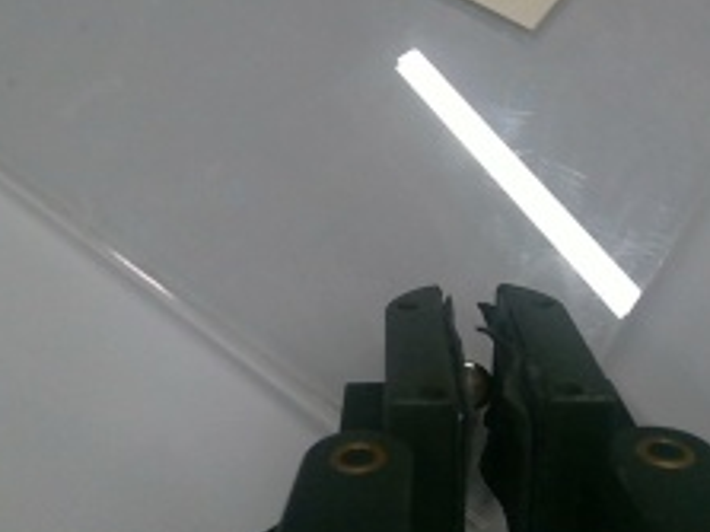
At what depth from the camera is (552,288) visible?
0.415 feet

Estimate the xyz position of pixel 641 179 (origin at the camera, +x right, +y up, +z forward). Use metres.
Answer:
(0.057, 0.017, 0.134)

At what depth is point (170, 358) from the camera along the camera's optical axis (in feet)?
0.423

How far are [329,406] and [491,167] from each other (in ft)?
0.188

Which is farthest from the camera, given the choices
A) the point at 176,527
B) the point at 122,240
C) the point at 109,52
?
the point at 109,52

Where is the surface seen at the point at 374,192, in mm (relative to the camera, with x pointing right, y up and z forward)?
(4, 14, 139)

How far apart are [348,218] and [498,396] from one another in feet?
0.192

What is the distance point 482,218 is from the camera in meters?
0.134

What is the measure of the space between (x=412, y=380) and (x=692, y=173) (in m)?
0.087

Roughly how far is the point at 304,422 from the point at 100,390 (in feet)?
0.124

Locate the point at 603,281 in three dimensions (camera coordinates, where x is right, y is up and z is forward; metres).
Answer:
(0.046, -0.003, 0.126)

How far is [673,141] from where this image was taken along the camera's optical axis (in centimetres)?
13.6

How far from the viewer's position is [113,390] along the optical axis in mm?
128

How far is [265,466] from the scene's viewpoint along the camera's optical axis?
11.9 centimetres

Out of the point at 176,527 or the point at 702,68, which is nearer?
the point at 176,527

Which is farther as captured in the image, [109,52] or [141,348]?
[109,52]

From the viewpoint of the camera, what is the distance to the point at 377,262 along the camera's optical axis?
132mm

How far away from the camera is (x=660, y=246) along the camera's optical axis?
127 mm

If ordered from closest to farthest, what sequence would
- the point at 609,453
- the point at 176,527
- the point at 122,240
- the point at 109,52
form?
the point at 609,453 → the point at 176,527 → the point at 122,240 → the point at 109,52

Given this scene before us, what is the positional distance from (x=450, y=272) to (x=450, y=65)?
0.049 m

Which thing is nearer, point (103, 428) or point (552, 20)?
point (103, 428)

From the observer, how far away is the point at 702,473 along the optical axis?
0.063 m

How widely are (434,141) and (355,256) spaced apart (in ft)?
0.098
